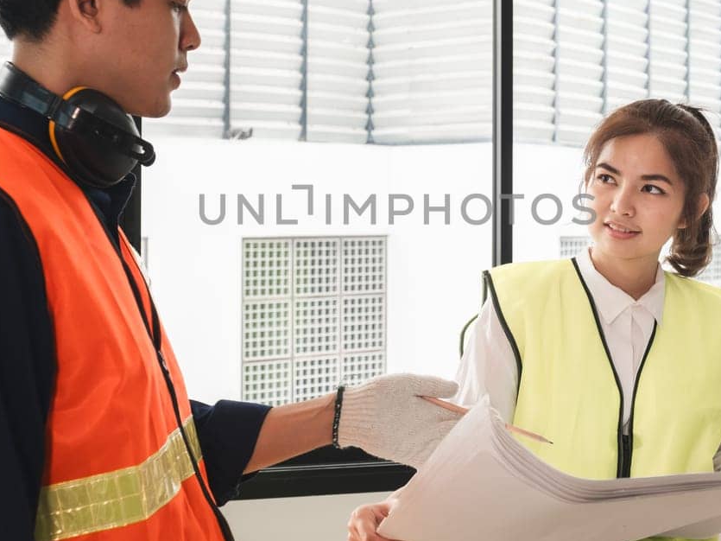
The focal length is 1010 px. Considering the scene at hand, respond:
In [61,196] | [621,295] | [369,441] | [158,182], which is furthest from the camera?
[158,182]

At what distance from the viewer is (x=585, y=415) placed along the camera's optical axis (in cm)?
166

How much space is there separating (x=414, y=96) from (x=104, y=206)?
1.70 m

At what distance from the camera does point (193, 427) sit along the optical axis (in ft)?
4.05

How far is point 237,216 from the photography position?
2649 mm

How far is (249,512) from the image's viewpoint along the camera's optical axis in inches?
103

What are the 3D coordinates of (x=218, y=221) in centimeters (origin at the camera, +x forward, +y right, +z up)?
(264, -37, 13)

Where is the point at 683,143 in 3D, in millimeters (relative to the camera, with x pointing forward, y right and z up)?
(1792, 582, 229)

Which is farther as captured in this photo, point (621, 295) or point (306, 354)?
point (306, 354)

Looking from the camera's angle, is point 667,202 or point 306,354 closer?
point 667,202

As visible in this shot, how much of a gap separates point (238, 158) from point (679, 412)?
1.39 m

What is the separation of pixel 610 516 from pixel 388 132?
5.60 ft

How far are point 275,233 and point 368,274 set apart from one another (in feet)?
0.92

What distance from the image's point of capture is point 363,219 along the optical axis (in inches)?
108

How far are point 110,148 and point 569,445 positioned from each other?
942 mm

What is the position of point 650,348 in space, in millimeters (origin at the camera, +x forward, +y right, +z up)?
(1714, 493, -132)

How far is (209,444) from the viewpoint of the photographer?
135cm

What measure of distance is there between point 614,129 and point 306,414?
2.73 ft

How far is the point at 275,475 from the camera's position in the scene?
2.61 m

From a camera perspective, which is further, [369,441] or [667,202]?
[667,202]

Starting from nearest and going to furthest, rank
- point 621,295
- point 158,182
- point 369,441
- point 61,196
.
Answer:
point 61,196, point 369,441, point 621,295, point 158,182

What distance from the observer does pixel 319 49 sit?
2670mm

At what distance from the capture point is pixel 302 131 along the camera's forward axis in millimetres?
2676
